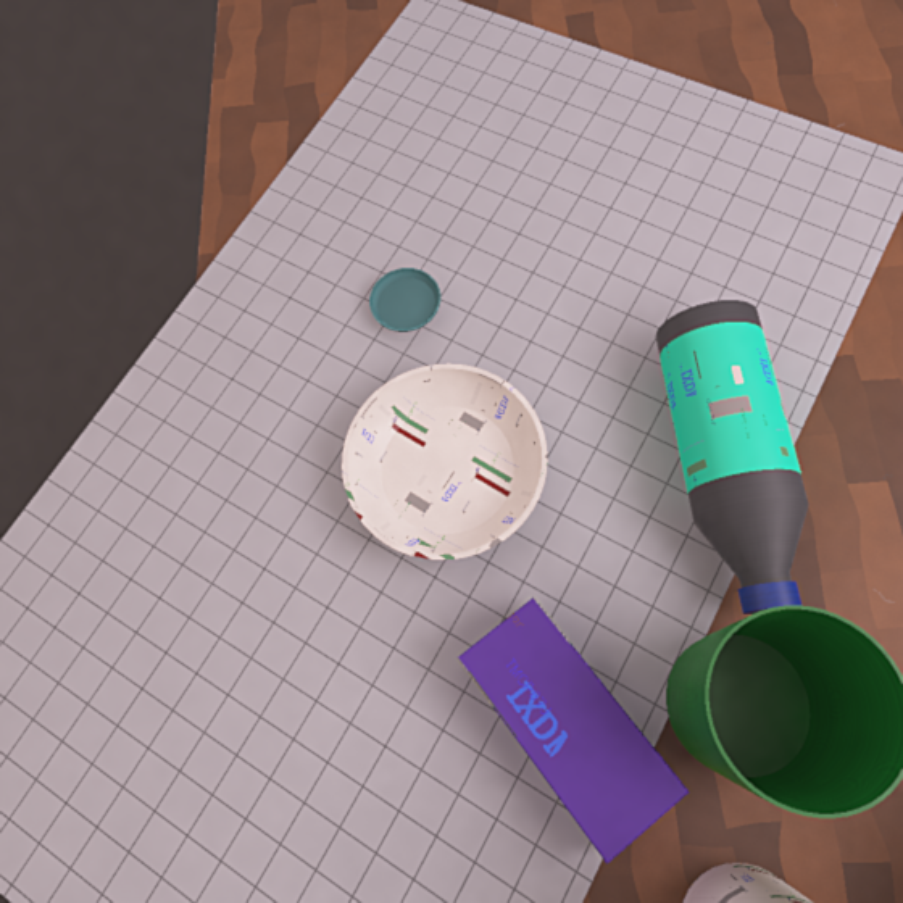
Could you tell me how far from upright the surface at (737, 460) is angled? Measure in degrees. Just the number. 71
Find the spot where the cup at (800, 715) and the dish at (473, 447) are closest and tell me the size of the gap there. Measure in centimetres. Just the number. 11
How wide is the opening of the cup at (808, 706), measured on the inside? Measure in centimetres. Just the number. 8
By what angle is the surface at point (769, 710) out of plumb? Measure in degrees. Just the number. 90
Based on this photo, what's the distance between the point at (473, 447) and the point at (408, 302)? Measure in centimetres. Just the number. 12
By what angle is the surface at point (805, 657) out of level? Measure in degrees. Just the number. 88
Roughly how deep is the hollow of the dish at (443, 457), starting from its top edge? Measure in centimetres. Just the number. 2
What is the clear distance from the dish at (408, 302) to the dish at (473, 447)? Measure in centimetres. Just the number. 4
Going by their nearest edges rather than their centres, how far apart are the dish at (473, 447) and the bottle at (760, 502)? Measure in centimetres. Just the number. 8
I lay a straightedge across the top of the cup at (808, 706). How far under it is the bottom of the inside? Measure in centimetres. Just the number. 10
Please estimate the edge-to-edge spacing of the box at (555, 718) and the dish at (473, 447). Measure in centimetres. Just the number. 4
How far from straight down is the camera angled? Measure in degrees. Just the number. 20
